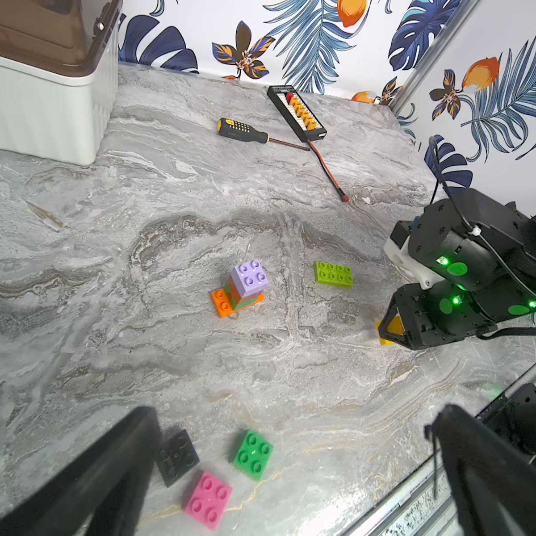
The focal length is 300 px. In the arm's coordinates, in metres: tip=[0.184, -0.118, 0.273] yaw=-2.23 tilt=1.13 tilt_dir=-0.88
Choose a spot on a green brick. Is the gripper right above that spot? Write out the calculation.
Green brick: at (253, 454)
Spot straight below the gripper: (189, 459)
Gap right in the picture ~ 0.062 m
Gap up in the picture ~ 0.005 m
Picture right, in the arm's axes = (cos(yaw), sin(yaw)) = (cos(-2.23), sin(-2.23)) = (-0.612, -0.790)
Picture up, in the arm's axes = (-sin(yaw), cos(yaw)) = (0.790, -0.612)
Move = gap right * picture right + gap up * picture up = 0.062 * (-0.612, -0.790) + 0.005 * (0.790, -0.612) = (-0.034, -0.052) m
Target = tip + move = (0.184, -0.118) + (-0.034, -0.052) = (0.150, -0.170) m
Distance to move = sqrt((-0.034)**2 + (-0.052)**2) = 0.062 m
Lined up (within 0.02 m)? 0.062 >= 0.02, so no
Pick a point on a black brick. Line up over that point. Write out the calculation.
Black brick: at (177, 457)
Spot straight below the gripper: (189, 459)
Gap right in the picture ~ -0.011 m
Gap up in the picture ~ 0.001 m
Picture right, in the arm's axes = (cos(yaw), sin(yaw)) = (cos(-2.23), sin(-2.23)) = (-0.612, -0.790)
Picture up, in the arm's axes = (-sin(yaw), cos(yaw)) = (0.790, -0.612)
Move = gap right * picture right + gap up * picture up = -0.011 * (-0.612, -0.790) + 0.001 * (0.790, -0.612) = (0.008, 0.008) m
Target = tip + move = (0.184, -0.118) + (0.008, 0.008) = (0.192, -0.110) m
Distance to move = sqrt(0.008**2 + 0.008**2) = 0.011 m
Lined up already (within 0.02 m)? 0.011 < 0.02, so yes
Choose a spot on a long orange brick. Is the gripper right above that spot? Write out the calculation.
Long orange brick: at (221, 303)
Spot straight below the gripper: (189, 459)
Gap right in the picture ~ 0.009 m
Gap up in the picture ~ 0.156 m
Picture right, in the arm's axes = (cos(yaw), sin(yaw)) = (cos(-2.23), sin(-2.23)) = (-0.612, -0.790)
Picture up, in the arm's axes = (-sin(yaw), cos(yaw)) = (0.790, -0.612)
Move = gap right * picture right + gap up * picture up = 0.009 * (-0.612, -0.790) + 0.156 * (0.790, -0.612) = (0.118, -0.103) m
Target = tip + move = (0.184, -0.118) + (0.118, -0.103) = (0.302, -0.221) m
Distance to move = sqrt(0.118**2 + (-0.103)**2) = 0.157 m
Lined up (within 0.02 m)? 0.157 >= 0.02, so no
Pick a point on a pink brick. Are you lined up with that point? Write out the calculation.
Pink brick: at (208, 500)
Spot straight below the gripper: (189, 459)
Gap right in the picture ~ 0.023 m
Gap up in the picture ~ -0.030 m
Picture right, in the arm's axes = (cos(yaw), sin(yaw)) = (cos(-2.23), sin(-2.23)) = (-0.612, -0.790)
Picture up, in the arm's axes = (-sin(yaw), cos(yaw)) = (0.790, -0.612)
Move = gap right * picture right + gap up * picture up = 0.023 * (-0.612, -0.790) + (-0.030) * (0.790, -0.612) = (-0.038, 0.000) m
Target = tip + move = (0.184, -0.118) + (-0.038, 0.000) = (0.146, -0.118) m
Distance to move = sqrt((-0.038)**2 + 0.000**2) = 0.038 m
Lined up (within 0.02 m)? 0.038 >= 0.02, so no
